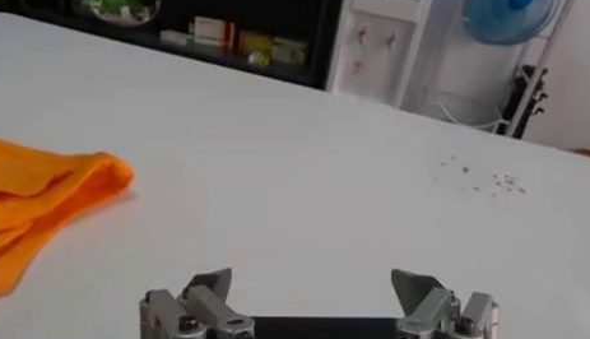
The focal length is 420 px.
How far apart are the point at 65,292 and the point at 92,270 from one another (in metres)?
0.025

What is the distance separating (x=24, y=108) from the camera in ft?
1.656

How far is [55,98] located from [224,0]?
5.062 feet

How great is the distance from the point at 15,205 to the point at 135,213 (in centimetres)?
9.2

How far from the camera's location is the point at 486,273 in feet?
1.251

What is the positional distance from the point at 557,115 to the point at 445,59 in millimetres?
558

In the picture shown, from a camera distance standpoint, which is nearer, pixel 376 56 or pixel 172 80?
pixel 172 80

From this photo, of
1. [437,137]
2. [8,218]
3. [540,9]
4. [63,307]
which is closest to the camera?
[63,307]

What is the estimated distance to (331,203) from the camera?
0.438 m

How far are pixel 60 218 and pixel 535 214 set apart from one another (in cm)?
49.1

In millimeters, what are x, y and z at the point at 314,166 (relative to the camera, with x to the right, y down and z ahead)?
(22, -4, 496)

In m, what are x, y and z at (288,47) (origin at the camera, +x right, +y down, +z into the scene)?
(-0.028, -0.532, 1.863)

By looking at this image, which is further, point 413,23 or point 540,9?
point 413,23

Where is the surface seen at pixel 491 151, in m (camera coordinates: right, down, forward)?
(0.282, -0.026, 0.607)

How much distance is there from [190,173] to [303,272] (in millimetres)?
171

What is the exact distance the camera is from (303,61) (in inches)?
73.91

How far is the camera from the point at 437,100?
188.8 cm

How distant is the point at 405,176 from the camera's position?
1.670ft

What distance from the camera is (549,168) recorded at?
1.929 feet

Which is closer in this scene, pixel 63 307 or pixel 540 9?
pixel 63 307

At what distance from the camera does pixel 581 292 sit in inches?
14.95

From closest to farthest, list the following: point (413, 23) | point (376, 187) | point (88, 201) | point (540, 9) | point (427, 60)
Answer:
1. point (88, 201)
2. point (376, 187)
3. point (540, 9)
4. point (413, 23)
5. point (427, 60)

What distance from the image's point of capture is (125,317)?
28.4cm
